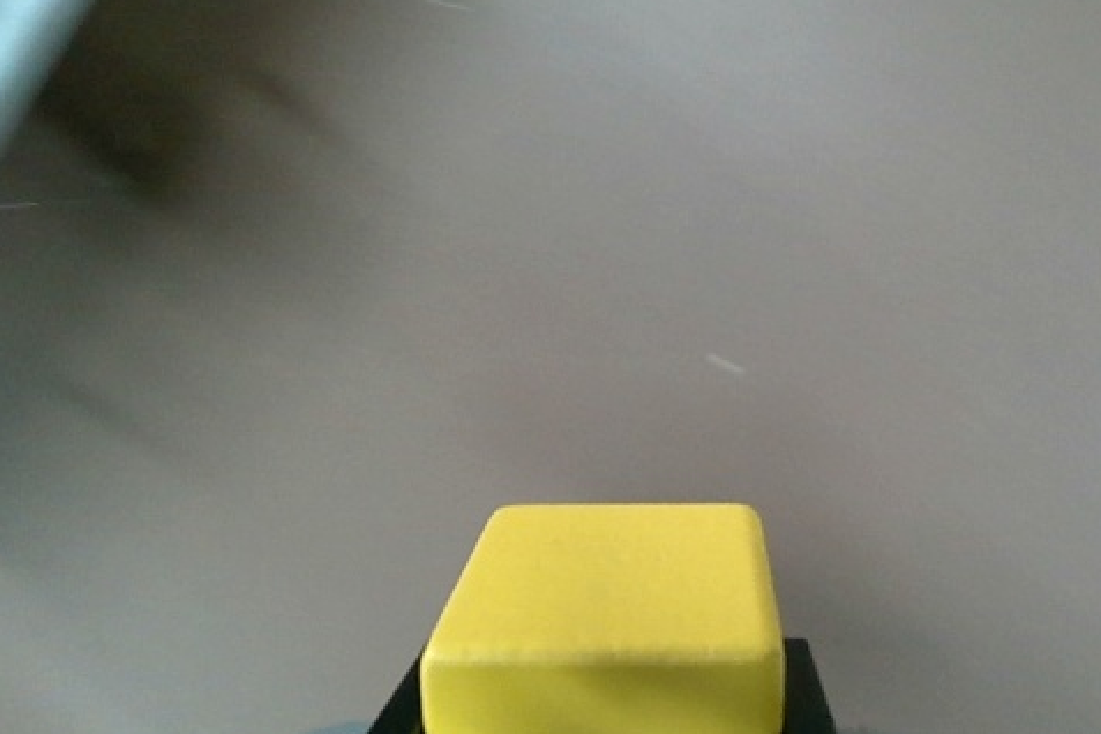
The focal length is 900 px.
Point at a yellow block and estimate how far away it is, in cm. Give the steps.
Pixel: (603, 652)
Edge pixels: (425, 708), (781, 708)
Span in the image = 781 - 425 = 356 px
Actual span ≈ 4.9 cm
Distance = focal length * actual span / span in the image = 900 * 4.9 / 356 = 12.4 cm
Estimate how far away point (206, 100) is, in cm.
37.7
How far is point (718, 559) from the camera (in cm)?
14.7
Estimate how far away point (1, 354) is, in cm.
40.3
